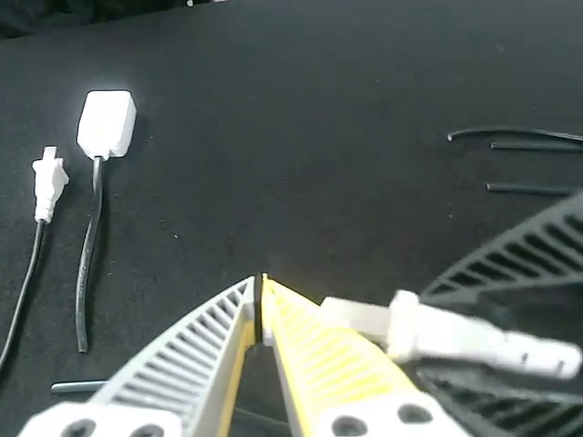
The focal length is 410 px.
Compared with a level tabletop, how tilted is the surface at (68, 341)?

0°

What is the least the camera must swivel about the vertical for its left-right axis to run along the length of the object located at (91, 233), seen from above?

80°

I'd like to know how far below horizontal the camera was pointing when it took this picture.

56°

